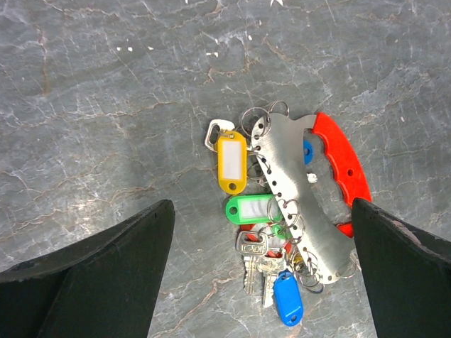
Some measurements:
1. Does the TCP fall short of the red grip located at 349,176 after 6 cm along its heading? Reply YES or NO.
YES
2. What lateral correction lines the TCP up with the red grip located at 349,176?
Estimate: 7.6 cm to the right.
